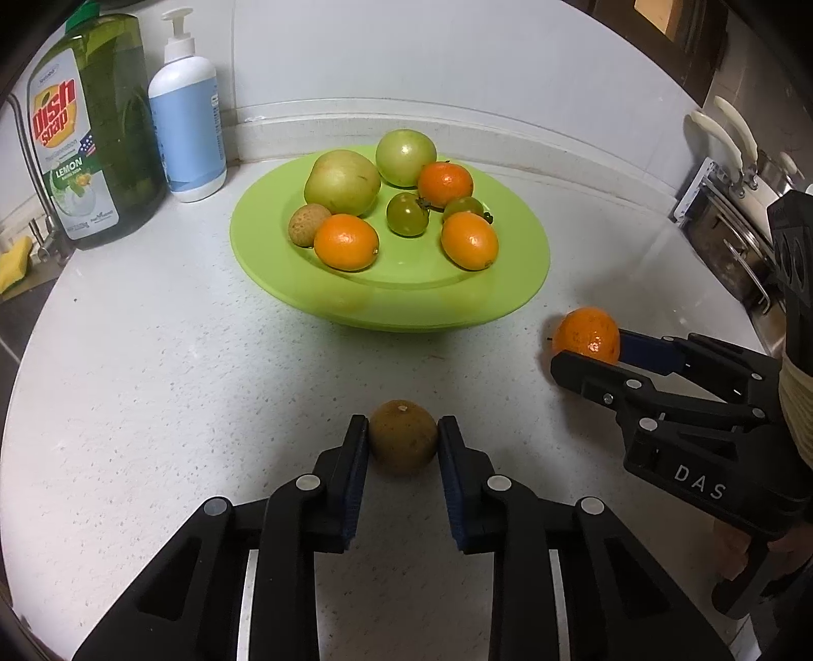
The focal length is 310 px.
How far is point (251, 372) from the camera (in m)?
0.136
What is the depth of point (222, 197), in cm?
21.9
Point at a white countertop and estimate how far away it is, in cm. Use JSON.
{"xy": [178, 382], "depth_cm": 12.6}
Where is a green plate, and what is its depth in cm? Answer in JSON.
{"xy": [264, 265], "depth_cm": 15.2}
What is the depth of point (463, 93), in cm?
25.2
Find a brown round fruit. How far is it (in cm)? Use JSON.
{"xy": [403, 443], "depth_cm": 10.3}
